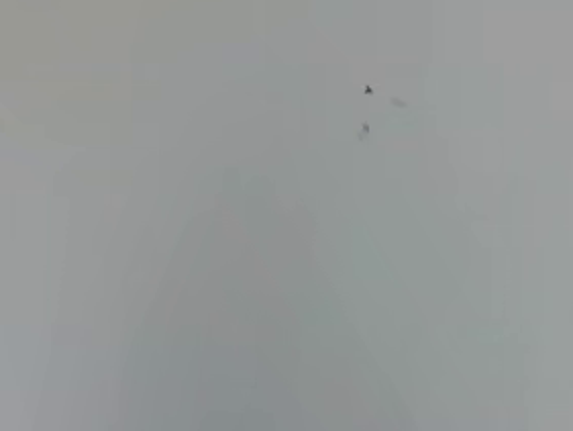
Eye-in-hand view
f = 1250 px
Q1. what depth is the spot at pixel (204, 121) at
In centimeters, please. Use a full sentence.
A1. The spot at pixel (204, 121) appears at a camera distance of 56.1 cm.

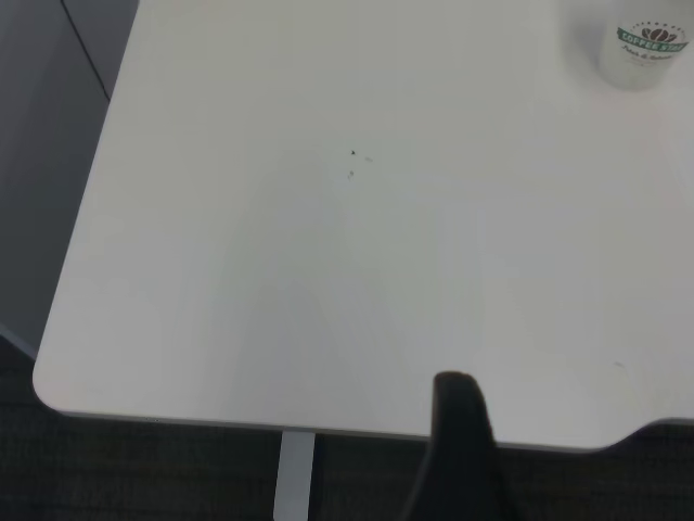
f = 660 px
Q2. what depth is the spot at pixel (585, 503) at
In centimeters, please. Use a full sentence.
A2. The spot at pixel (585, 503) appears at a camera distance of 117.1 cm.

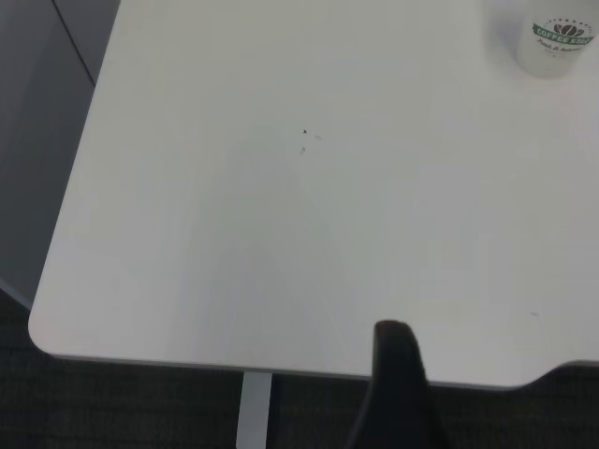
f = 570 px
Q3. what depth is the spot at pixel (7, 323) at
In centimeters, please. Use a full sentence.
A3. The spot at pixel (7, 323) appears at a camera distance of 130.7 cm.

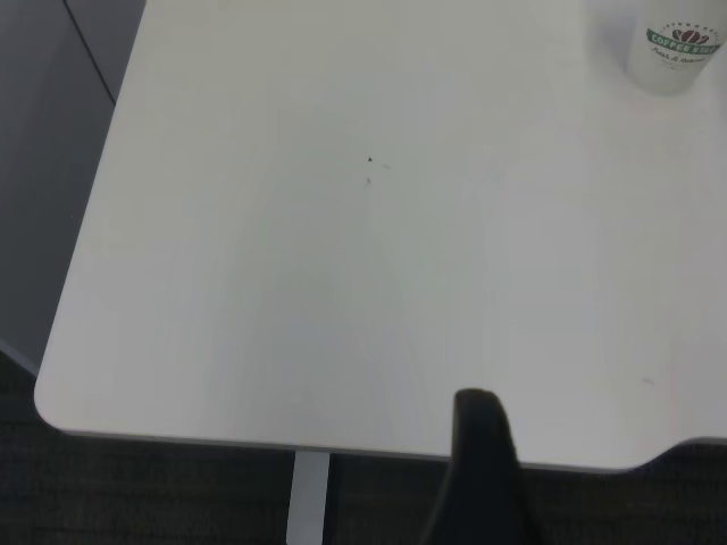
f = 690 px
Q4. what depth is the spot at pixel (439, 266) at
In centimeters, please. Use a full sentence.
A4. The spot at pixel (439, 266) appears at a camera distance of 51.7 cm.

